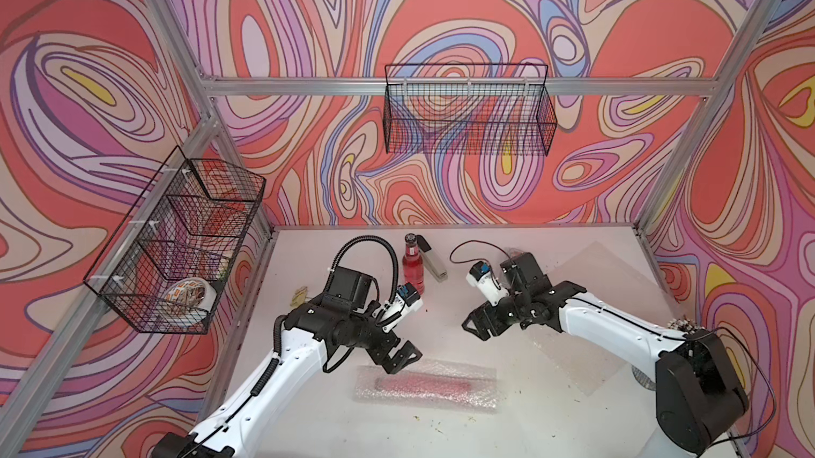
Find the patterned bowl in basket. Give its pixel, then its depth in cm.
(190, 300), 73.2 cm
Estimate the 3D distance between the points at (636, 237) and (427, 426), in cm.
85.1
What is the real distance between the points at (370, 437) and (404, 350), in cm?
26.8
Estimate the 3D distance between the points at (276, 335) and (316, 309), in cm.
7.6
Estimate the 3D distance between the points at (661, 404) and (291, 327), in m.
0.495
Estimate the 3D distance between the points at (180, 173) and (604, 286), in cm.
104.8
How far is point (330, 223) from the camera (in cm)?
125.8
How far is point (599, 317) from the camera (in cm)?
58.0
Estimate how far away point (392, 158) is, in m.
1.090
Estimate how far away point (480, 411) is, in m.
0.825
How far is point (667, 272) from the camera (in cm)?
114.5
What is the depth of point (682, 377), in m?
0.460
